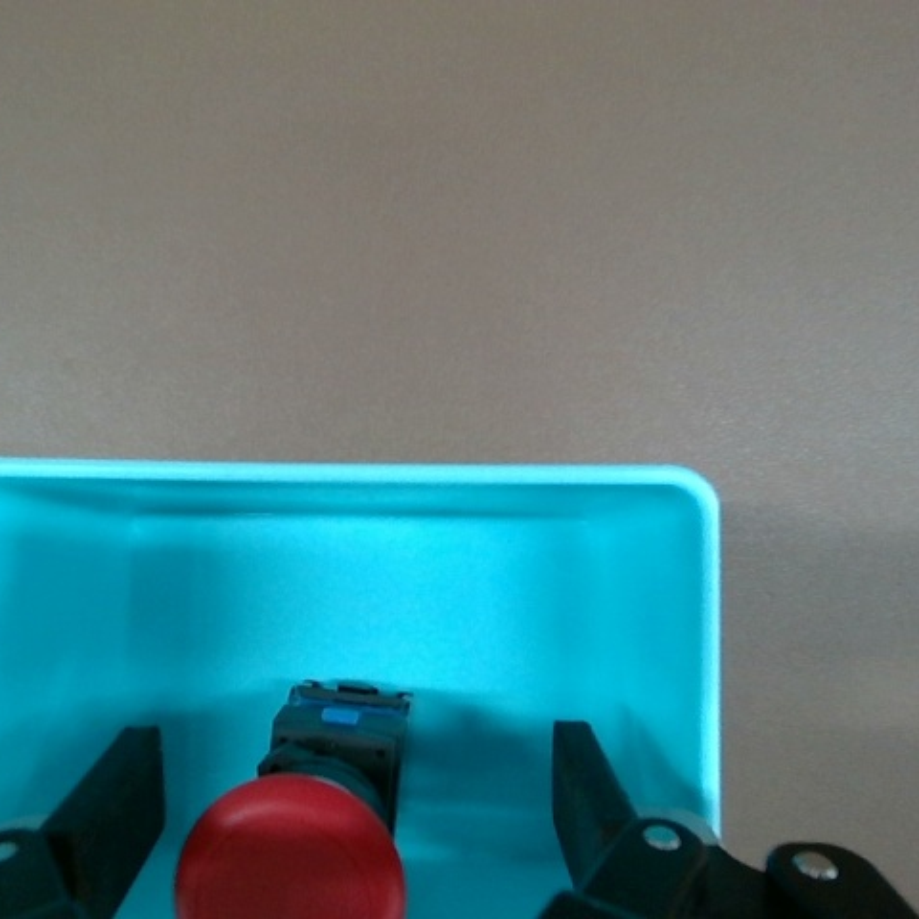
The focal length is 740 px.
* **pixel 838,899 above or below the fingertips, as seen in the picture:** below
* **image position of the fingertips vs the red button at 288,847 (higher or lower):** higher
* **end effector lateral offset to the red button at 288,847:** left 9 mm
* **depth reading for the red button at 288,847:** 118 mm
